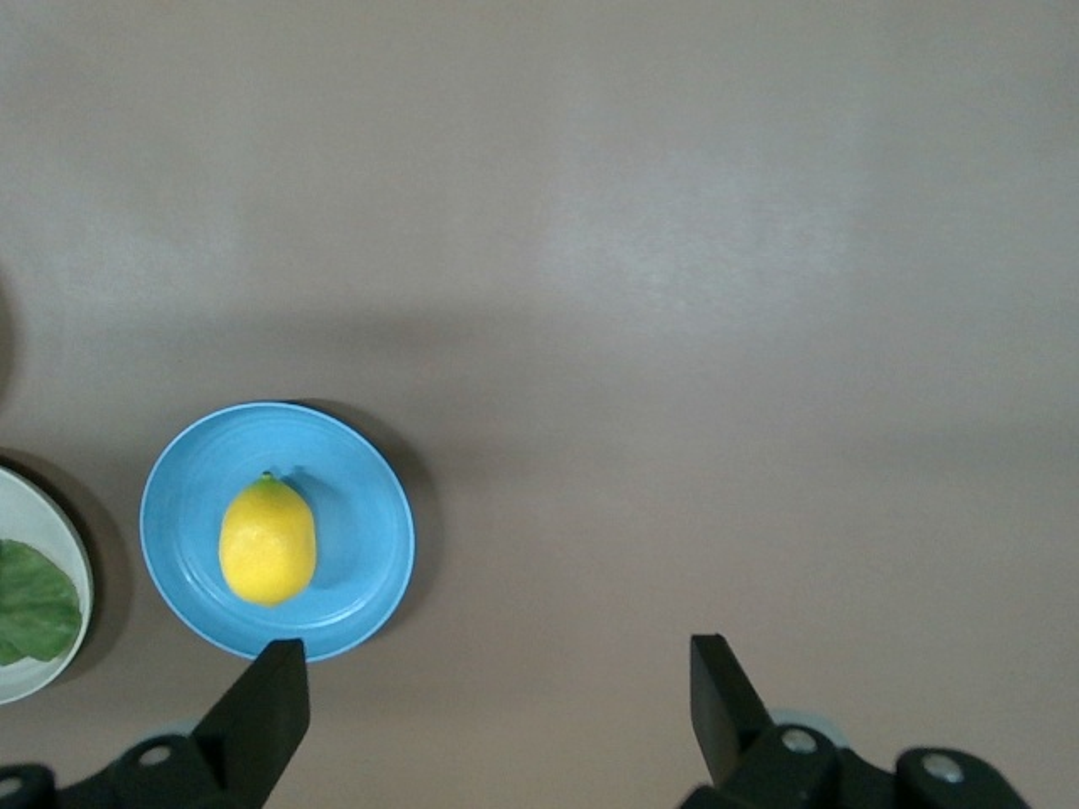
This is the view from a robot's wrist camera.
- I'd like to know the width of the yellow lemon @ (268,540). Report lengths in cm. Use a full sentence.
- For the yellow lemon @ (268,540), the width is 6.0 cm.
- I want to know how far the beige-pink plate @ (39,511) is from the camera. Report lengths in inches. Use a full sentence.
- Measured from the camera, the beige-pink plate @ (39,511) is 18.8 in away.
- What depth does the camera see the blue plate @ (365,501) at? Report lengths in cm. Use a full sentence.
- The distance from the camera to the blue plate @ (365,501) is 48.1 cm.
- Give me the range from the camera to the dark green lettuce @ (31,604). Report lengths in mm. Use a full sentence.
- Along the camera's viewing axis, the dark green lettuce @ (31,604) is 486 mm out.
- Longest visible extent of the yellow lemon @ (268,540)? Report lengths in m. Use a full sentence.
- Physically, the yellow lemon @ (268,540) is about 0.091 m in length.
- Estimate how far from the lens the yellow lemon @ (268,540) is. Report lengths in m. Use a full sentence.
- The yellow lemon @ (268,540) is at a depth of 0.431 m.
